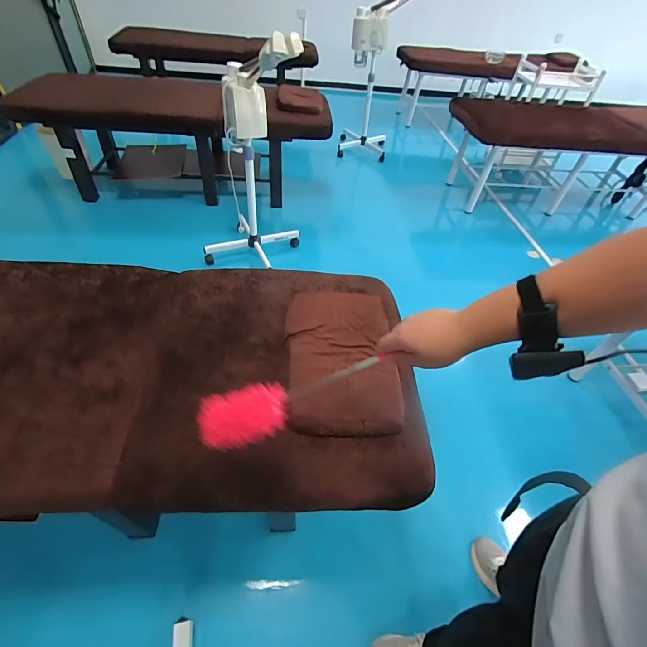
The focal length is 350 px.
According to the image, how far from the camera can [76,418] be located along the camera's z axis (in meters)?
0.722

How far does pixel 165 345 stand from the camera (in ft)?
2.883

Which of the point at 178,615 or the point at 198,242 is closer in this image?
the point at 178,615

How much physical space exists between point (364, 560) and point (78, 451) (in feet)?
2.925

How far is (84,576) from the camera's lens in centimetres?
99.6

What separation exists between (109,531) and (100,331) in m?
0.610

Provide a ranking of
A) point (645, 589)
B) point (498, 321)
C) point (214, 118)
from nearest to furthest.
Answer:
1. point (645, 589)
2. point (498, 321)
3. point (214, 118)

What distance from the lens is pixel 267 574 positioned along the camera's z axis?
1025mm

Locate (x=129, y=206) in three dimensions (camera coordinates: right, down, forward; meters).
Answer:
(-1.134, -0.681, 2.062)

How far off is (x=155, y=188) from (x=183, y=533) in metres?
2.286

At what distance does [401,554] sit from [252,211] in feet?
5.739

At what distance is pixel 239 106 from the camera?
1481mm

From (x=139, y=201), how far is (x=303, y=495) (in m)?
2.097

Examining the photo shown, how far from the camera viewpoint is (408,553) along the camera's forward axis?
1140 mm

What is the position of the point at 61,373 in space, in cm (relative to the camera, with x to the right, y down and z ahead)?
(-58.7, 11.1, 79.0)

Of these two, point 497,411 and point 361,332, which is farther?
point 497,411

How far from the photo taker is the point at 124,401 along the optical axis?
76.5 centimetres

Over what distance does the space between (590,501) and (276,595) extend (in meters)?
1.011

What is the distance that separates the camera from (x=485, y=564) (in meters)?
1.058

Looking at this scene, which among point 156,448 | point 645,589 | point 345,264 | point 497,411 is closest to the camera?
point 645,589

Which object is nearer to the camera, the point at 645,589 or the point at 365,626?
the point at 645,589

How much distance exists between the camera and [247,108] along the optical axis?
1.504 meters

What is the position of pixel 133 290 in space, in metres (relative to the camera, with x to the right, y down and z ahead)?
(-0.527, -0.093, 0.981)
